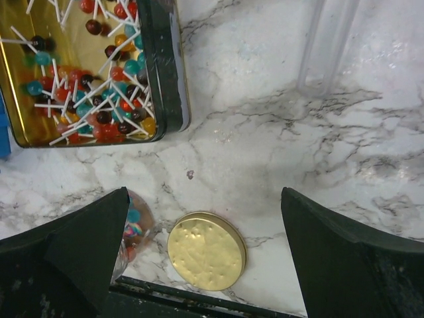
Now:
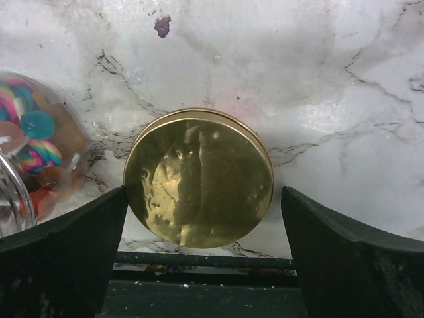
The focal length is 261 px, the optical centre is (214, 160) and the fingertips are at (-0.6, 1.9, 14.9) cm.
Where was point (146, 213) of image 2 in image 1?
[177, 263]
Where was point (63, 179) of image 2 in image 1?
[141, 241]
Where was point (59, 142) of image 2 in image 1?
[141, 223]
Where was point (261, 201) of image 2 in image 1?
[238, 267]
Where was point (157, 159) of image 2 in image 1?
[185, 238]
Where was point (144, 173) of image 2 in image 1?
[177, 242]
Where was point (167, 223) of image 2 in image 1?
[188, 271]
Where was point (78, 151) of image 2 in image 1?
[149, 227]
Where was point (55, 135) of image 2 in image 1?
[140, 220]
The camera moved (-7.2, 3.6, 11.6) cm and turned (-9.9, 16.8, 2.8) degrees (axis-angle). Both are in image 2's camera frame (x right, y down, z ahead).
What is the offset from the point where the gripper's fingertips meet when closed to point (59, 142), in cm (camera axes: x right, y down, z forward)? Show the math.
In image 1: (141, 223)
Lens distortion: small
Without the rotation = (141, 223) rotated by (9.9, -16.8, -2.8) degrees = (55, 188)
Disparity in y = 188 − 142 = 46 px
Pixels from centre = 188 − 160 = 28 px
Depth = (focal length × move down − pixels from centre × move ahead) / disparity = (261 × 3.6 − 28 × 11.6) / 46 = (939.6 − 324.8) / 46 = 614.8 / 46 = 13.4 cm
Right of the camera = (x − centre x) × depth / focal length = (59 − 214) × 13.4 / 261 = -8.0 cm
Down from the camera = (y − centre y) × depth / focal length = (142 − 160) × 13.4 / 261 = -0.9 cm
From the fingertips = (right, down, depth) − fingertips = (-8.0, -0.9, 13.4) − (-0.6, 1.9, 14.9) = (-7.4, -2.8, -1.5) cm
Would closing now pinch that exact spot? no
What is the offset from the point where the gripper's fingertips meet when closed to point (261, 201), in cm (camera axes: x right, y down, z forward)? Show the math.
In image 1: (238, 267)
Lens distortion: small
Without the rotation = (238, 267) rotated by (9.9, -16.8, -2.8) degrees = (165, 219)
Disparity in x = 165 − 261 = -96 px
Pixels from centre = 165 − 214 = -49 px
Depth = (focal length × move right − pixels from centre × move ahead) / disparity = (261 × (-7.2) − (-49) × 11.6) / (-96) = (-1879.2 − (-568.4)) / (-96) = -1310.8 / (-96) = 13.7 cm
Right of the camera = (x − centre x) × depth / focal length = (261 − 214) × 13.7 / 261 = 2.5 cm
Down from the camera = (y − centre y) × depth / focal length = (201 − 160) × 13.7 / 261 = 2.2 cm
From the fingertips = (right, down, depth) − fingertips = (2.5, 2.2, 13.7) − (-0.6, 1.9, 14.9) = (3.1, 0.3, -1.2) cm
Would closing now pinch that exact spot? maybe
